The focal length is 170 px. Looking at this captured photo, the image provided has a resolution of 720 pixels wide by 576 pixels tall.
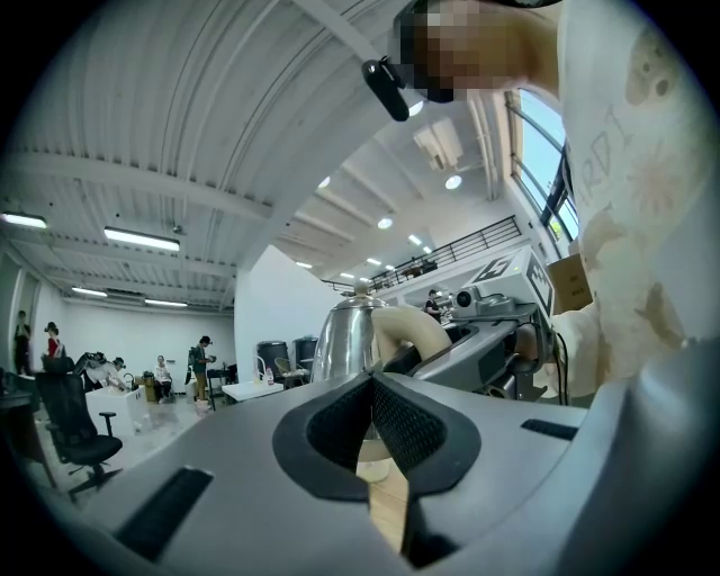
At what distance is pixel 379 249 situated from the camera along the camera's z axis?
8.214 meters

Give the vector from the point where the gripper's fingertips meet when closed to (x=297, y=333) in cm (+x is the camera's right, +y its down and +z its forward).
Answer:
(-158.8, 102.1, 373.4)

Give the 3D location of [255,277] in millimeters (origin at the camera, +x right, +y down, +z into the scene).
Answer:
(-2294, -245, 3267)

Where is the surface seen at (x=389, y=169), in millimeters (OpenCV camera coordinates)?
(895, -4098, 5083)

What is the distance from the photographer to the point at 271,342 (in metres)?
2.909

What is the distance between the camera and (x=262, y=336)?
2988 millimetres

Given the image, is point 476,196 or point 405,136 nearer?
point 405,136

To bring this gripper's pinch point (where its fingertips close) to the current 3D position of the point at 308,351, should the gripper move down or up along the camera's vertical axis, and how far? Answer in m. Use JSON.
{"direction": "down", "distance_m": 1.322}

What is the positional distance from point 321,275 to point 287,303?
250.03 inches

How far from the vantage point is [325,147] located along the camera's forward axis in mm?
1348

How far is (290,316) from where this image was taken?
383.7cm

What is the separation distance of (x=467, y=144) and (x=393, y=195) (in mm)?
3268

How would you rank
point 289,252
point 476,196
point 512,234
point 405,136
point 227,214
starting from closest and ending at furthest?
1. point 227,214
2. point 405,136
3. point 512,234
4. point 476,196
5. point 289,252

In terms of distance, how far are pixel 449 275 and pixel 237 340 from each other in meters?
6.769

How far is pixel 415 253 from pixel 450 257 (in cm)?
201.7

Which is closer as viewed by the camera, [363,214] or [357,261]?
[363,214]

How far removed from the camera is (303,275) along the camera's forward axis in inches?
187.09

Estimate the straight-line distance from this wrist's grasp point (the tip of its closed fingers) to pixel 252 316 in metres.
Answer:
3.579

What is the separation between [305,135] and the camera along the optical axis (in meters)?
1.258

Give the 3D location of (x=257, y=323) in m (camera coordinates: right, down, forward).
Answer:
(-2.083, 0.679, 2.974)

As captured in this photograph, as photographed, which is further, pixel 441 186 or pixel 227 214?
pixel 441 186

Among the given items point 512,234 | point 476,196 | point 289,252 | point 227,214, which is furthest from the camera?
point 289,252

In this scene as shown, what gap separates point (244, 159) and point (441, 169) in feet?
15.733

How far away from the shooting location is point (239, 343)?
2488 millimetres

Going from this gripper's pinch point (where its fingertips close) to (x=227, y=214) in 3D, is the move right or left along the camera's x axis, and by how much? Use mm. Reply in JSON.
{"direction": "left", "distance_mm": 1914}

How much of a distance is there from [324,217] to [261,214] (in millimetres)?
5426

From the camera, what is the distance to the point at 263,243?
2391mm
